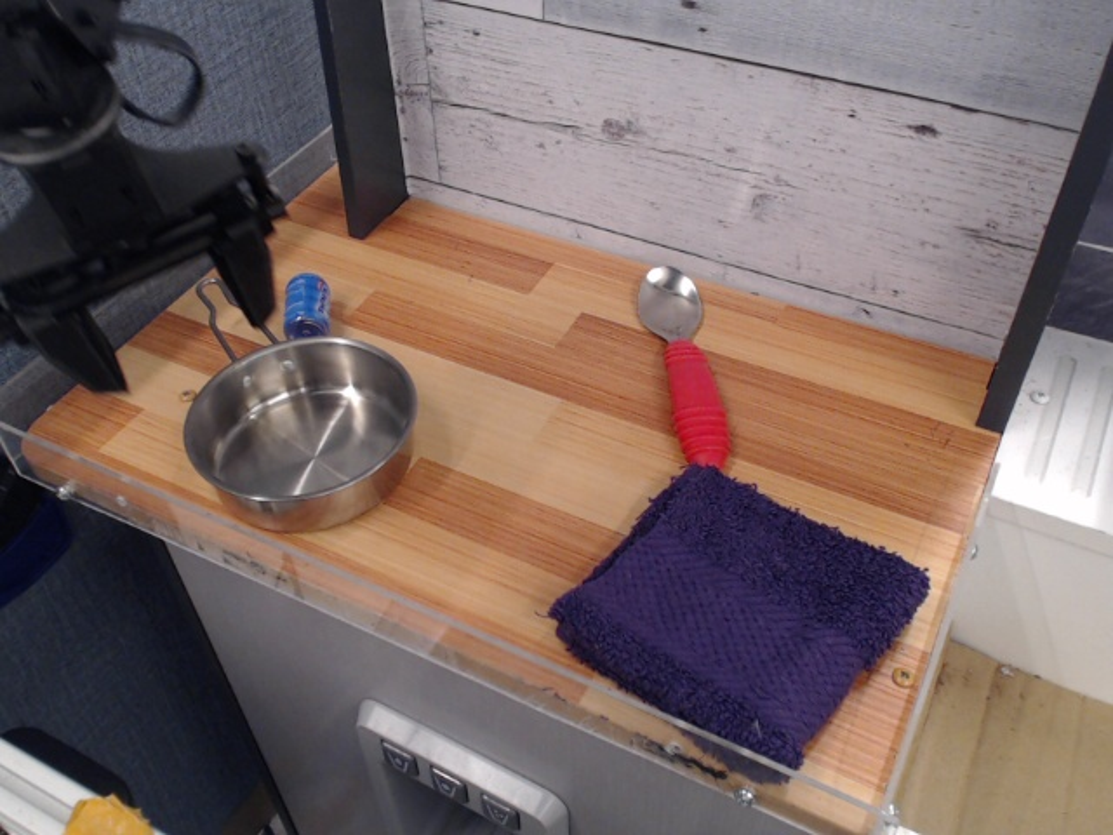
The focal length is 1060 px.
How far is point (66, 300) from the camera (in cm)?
33.7
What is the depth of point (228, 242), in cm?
34.2
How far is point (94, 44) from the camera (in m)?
0.274
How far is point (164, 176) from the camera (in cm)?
33.4
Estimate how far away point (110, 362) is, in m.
0.365
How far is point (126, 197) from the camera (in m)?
0.312
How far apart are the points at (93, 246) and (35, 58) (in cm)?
6.8
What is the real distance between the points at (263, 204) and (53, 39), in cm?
9.2
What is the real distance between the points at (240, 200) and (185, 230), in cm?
2.1
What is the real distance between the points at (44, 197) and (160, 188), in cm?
4.1
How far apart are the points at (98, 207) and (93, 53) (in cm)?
5.1
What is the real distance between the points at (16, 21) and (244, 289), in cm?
12.2
